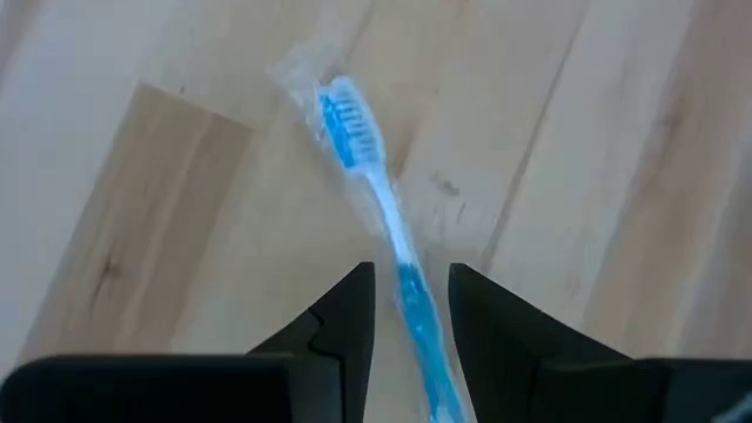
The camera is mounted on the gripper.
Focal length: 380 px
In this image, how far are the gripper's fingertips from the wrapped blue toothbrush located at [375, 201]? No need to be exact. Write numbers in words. Three centimetres
